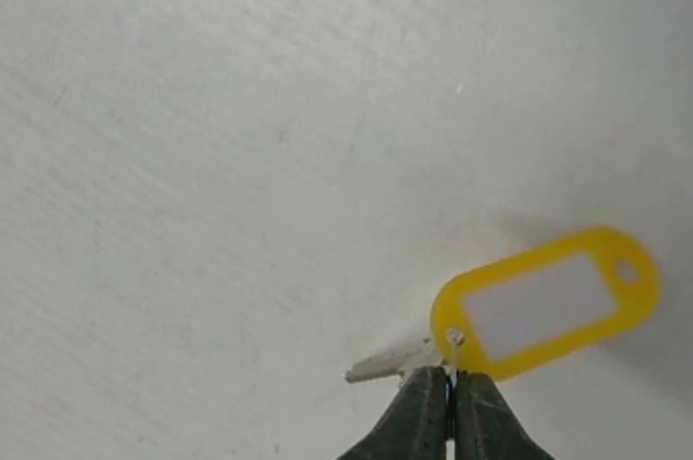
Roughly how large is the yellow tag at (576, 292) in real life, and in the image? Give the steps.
Real size ≈ 4.8 cm
Opposite edges: (439, 342), (652, 265)
Apparent size = sqrt((652 - 439)^2 + (342 - 265)^2) = 226 px
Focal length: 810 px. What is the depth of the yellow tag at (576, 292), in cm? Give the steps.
Distance = focal length * real size / apparent size = 810 * 4.8 / 226 = 17.2 cm
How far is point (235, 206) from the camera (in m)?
0.180
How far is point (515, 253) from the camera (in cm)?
17.4
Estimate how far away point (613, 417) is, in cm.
19.2
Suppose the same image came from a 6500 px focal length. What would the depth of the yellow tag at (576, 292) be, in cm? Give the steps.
Distance = focal length * real size / apparent size = 6500 * 4.8 / 226 = 138.1 cm
